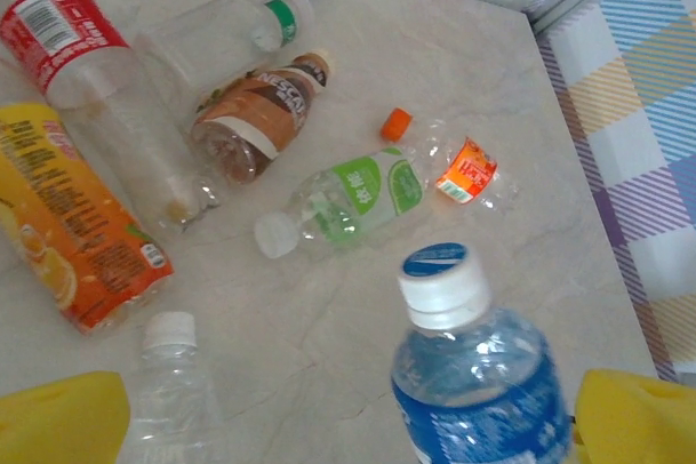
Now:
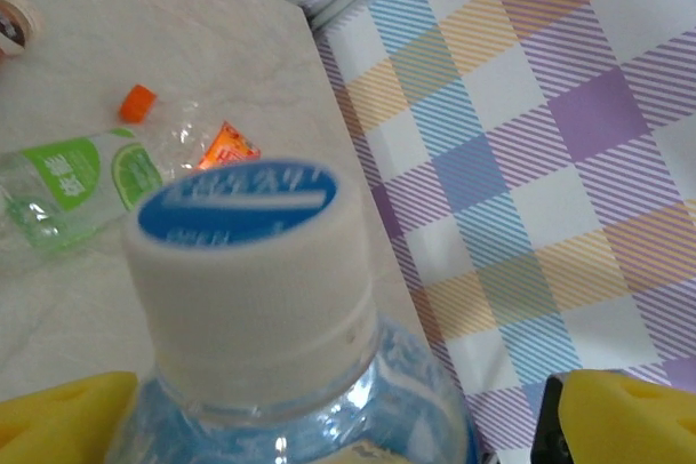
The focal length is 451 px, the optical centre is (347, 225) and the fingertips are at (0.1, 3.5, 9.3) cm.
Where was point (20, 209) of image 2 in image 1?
[333, 212]
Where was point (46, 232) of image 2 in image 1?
[345, 230]
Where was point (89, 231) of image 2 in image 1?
[369, 229]
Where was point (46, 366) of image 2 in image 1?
[337, 329]
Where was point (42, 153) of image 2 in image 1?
[345, 171]
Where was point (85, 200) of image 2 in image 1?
[372, 206]
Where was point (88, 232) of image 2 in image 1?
[368, 230]
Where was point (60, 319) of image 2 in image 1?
[344, 296]
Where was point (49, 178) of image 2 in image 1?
[350, 190]
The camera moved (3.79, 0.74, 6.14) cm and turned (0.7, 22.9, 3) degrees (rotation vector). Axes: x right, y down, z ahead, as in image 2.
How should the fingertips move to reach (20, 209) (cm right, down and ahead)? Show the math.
In image 1: (333, 212)
Lens distortion: small
Without the rotation = (333, 212) rotated by (-0.7, -22.9, -3) degrees = (139, 222)
Parallax in x = 139 - 20 = 119 px
Pixels from centre = 139 - 347 = -208 px
Depth = (focal length * move right - pixels from centre * move ahead) / parallax = (451 * 3.79 - (-208) * 6.14) / 119 = (1709.29 - (-1277.12)) / 119 = 2986.41 / 119 = 25.1 cm
Right of the camera ≈ -18.5 cm
Down from the camera ≈ -0.9 cm
From the fingertips = (right, down, depth) - fingertips = (-18.5, -0.9, 25.1) - (0.1, 3.5, 9.3) = (-18.6, -4.4, 15.8) cm
Between the fingers? no
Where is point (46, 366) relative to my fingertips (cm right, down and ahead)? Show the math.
In image 1: (337, 329)
Lens distortion: small
Without the rotation = (337, 329) rotated by (-0.7, -22.9, -3) degrees = (151, 350)
Parallax in x = 151 - 46 = 105 px
Pixels from centre = 151 - 347 = -196 px
Depth = (focal length * move right - pixels from centre * move ahead) / parallax = (451 * 3.79 - (-196) * 6.14) / 105 = (1709.29 - (-1203.44)) / 105 = 2912.73 / 105 = 27.7 cm
Right of the camera ≈ -18.8 cm
Down from the camera ≈ 8.8 cm
From the fingertips = (right, down, depth) - fingertips = (-18.8, 8.8, 27.7) - (0.1, 3.5, 9.3) = (-18.9, 5.3, 18.4) cm
Between the fingers? no
